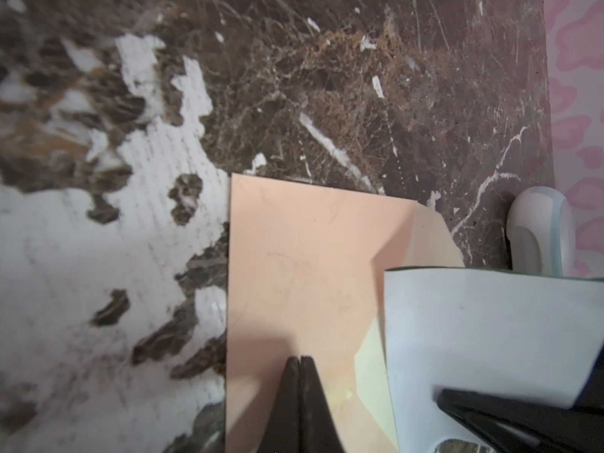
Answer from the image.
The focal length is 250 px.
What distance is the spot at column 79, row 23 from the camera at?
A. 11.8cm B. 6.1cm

B

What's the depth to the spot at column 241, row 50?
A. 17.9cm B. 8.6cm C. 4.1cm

B

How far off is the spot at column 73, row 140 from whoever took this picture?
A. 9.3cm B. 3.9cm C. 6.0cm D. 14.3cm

C

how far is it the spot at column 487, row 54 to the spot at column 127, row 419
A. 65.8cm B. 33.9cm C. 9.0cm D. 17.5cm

B

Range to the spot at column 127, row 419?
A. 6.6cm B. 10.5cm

A

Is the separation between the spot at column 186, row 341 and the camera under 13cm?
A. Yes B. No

A

